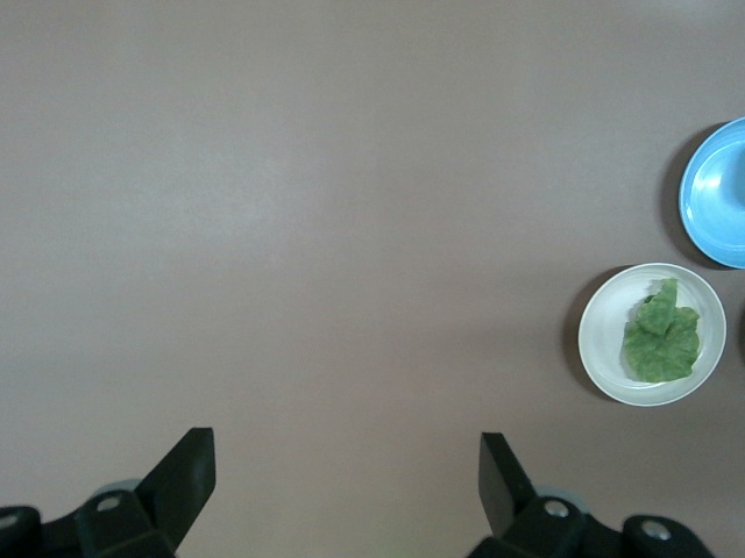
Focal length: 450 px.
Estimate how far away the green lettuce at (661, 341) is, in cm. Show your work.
True size ≈ 13.5 cm
Opposite edges: (661, 285), (661, 380)
Size in pixels = 380 - 285 = 95 px
Depth = focal length × true size / size in pixels = 450 × 13.5 / 95 = 63.9 cm
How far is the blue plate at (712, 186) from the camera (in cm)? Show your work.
True size ≈ 15.9 cm
Opposite edges: (711, 135), (711, 258)
Size in pixels = 258 - 135 = 123 px
Depth = focal length × true size / size in pixels = 450 × 15.9 / 123 = 58.2 cm
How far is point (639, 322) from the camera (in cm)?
61.3
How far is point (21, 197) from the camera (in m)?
0.610
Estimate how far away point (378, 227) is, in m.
0.614
